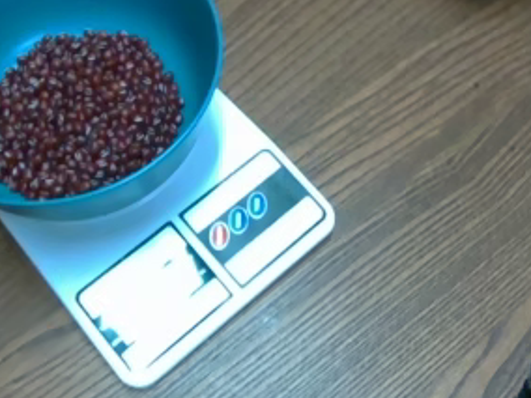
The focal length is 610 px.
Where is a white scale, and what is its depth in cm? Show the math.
Position in the image: (157, 268)
Endpoints: (64, 304), (271, 141)
Size in the image = sqrt((271 - 64)^2 + (304 - 141)^2) = 263 px
Physical size: about 15.2 cm
Depth = focal length * physical size / size in the image = 610 * 15.2 / 263 = 35.3 cm
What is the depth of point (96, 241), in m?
0.344
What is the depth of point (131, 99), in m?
0.350
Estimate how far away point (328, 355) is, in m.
0.335
